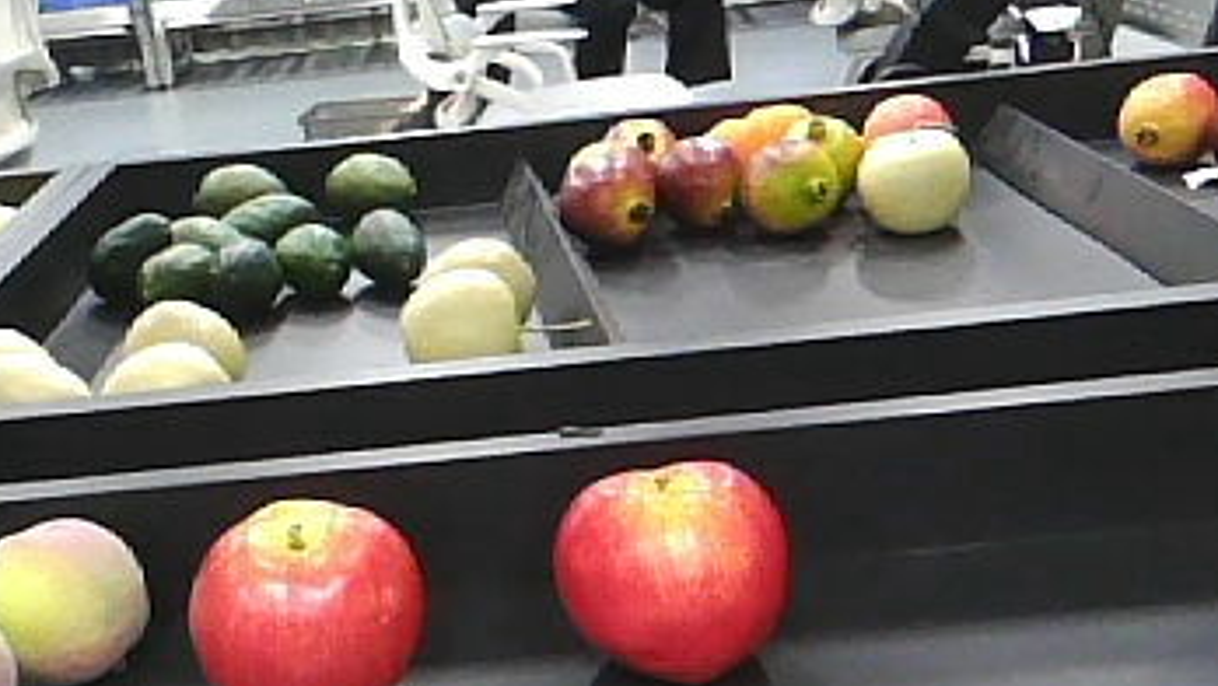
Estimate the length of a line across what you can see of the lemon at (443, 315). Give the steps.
Real span ≈ 7.3 cm
Opposite edges: (400, 315), (516, 315)
Span in pixels = 516 − 400 = 116 px
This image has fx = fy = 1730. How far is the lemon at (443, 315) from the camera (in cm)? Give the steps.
Distance = focal length × real span / span in pixels = 1730 × 7.3 / 116 = 108.9 cm
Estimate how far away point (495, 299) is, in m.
1.043
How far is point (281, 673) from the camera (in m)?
0.686
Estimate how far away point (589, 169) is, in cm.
137.2
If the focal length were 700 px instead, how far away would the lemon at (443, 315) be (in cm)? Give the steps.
Distance = focal length × real span / span in pixels = 700 × 7.3 / 116 = 44.1 cm
